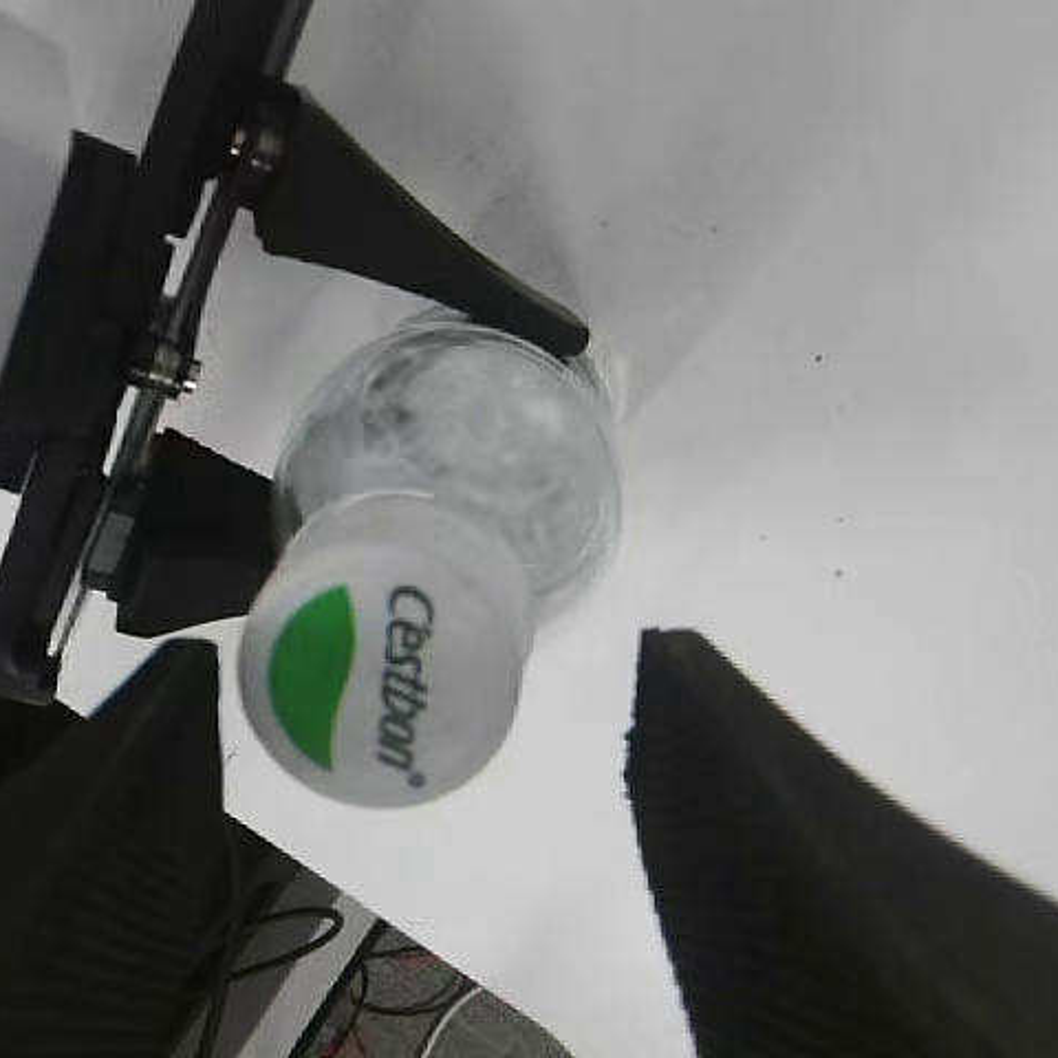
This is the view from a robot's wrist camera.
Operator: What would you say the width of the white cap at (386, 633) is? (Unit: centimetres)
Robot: From the image, the width of the white cap at (386, 633) is estimated at 3.0 centimetres.
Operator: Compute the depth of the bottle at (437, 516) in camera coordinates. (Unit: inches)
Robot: Measured from the camera, the bottle at (437, 516) is 5.0 inches away.
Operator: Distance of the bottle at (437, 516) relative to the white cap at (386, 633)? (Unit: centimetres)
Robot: A straight line from the white cap at (386, 633) to the bottle at (437, 516) would be 1.8 centimetres long.
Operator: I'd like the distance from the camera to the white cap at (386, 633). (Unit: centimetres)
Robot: The camera sees the white cap at (386, 633) at a depth of 11.3 centimetres.
